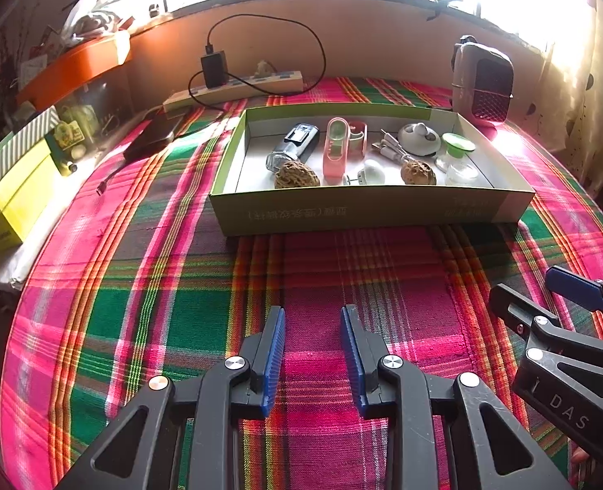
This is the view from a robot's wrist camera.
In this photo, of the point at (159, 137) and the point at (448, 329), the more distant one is the point at (159, 137).
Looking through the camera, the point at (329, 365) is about 11.2 centimetres away.
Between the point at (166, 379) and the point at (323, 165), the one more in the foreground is the point at (166, 379).
